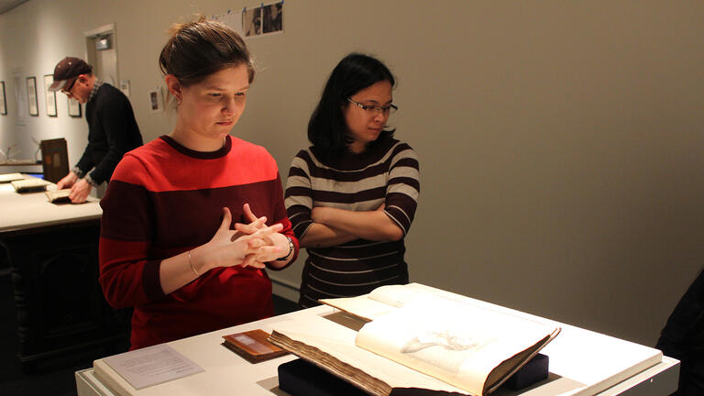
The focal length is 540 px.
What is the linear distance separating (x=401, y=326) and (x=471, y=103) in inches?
81.5

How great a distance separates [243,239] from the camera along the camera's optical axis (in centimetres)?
116

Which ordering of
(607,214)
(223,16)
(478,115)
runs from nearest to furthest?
(607,214) < (478,115) < (223,16)

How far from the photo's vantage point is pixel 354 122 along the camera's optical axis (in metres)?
1.84

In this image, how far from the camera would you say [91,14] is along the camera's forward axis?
6570 millimetres

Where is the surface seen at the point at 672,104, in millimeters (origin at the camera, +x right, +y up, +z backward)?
(1249, 363, -2104)

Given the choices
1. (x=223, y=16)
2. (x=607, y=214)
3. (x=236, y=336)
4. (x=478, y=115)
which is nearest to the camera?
(x=236, y=336)

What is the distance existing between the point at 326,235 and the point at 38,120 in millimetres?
8630

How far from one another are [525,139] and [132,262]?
77.0 inches

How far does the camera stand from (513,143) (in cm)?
262

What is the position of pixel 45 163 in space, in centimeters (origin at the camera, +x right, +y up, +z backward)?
(-247, 28, -434)

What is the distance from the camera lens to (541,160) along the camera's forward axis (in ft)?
8.29

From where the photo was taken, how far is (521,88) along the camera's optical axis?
257cm

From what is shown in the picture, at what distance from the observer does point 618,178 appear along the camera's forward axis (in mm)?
2277

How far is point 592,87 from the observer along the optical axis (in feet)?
7.63

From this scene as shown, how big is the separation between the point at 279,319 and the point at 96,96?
10.0 feet

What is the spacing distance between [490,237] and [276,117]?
2.02m

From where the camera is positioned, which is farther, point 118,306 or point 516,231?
point 516,231

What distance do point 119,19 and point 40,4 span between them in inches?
119

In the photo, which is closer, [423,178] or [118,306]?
[118,306]

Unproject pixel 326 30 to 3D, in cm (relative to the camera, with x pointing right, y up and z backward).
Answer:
(-17, 111, -358)

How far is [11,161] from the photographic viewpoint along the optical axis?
6344 mm

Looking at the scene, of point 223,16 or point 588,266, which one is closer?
point 588,266
